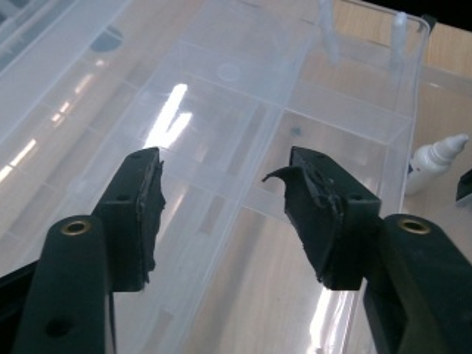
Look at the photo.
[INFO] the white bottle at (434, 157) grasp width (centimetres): 2.9
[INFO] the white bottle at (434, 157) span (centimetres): 6.2
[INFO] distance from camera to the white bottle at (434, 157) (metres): 0.280
